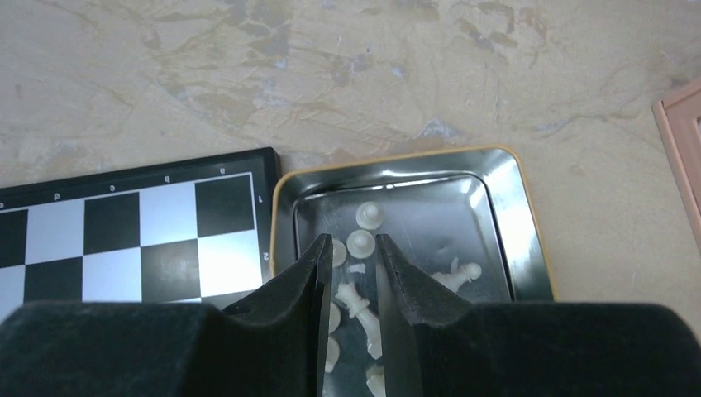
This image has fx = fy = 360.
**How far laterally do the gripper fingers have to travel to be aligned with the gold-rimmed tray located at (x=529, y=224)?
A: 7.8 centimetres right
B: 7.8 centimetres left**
A

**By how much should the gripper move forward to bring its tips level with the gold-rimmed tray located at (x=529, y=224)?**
1.1 centimetres

